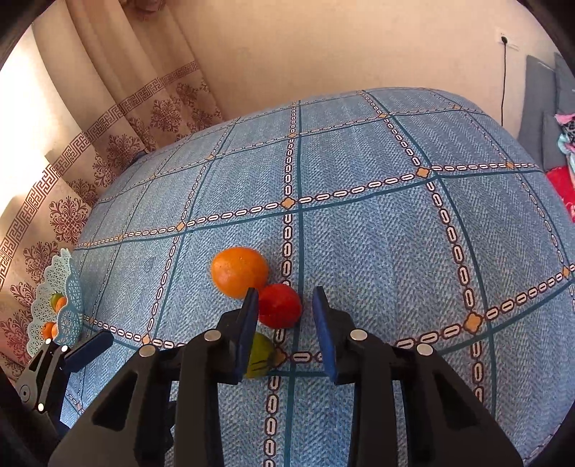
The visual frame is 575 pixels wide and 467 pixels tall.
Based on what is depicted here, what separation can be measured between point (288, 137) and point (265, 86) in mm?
792

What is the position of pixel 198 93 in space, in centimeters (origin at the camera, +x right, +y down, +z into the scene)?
(-40.2, -66.8, 81.5)

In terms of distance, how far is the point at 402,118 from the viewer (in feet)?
0.734

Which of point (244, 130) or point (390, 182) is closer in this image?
point (390, 182)

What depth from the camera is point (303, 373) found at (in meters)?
0.116

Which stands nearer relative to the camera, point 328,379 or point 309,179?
point 328,379

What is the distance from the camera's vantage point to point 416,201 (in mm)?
154

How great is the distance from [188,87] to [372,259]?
1.067m

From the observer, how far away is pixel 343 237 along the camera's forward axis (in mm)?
163

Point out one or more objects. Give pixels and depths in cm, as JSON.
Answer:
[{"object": "orange", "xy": [239, 271], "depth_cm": 14.2}, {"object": "green fruit", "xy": [261, 356], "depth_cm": 11.2}]

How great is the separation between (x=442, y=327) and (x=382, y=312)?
0.136 ft

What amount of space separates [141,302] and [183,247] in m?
0.075

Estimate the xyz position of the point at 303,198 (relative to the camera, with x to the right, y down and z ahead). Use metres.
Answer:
(0.016, -0.035, 0.198)

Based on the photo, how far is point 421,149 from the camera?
18.0cm

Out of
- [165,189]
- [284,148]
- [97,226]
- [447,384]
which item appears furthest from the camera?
[97,226]

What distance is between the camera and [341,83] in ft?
2.545

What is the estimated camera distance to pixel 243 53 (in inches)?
27.77

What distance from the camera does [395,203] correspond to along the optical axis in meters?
0.161
